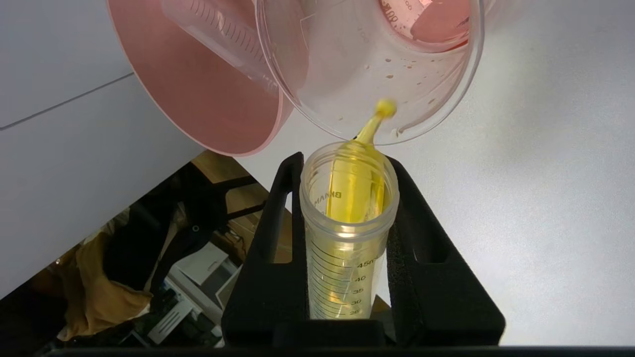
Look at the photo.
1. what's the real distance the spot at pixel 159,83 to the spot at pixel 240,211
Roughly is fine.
Close to 160 centimetres.
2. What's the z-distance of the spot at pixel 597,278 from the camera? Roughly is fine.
Maybe 22 centimetres.
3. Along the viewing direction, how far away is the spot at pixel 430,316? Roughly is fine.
Somewhere near 7 centimetres.
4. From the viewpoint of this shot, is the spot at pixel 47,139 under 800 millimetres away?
yep
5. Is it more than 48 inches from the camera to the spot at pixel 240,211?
yep
